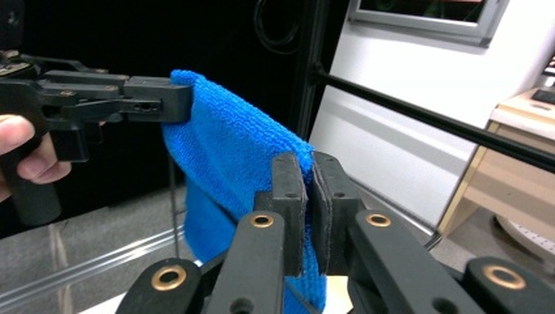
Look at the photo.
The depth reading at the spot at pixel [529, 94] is 44 inches.
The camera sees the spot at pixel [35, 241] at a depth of 47 inches.
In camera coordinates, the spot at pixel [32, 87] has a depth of 6 inches.
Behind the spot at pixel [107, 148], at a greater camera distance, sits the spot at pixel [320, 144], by 24 inches.
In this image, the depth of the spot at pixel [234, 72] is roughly 50 inches.
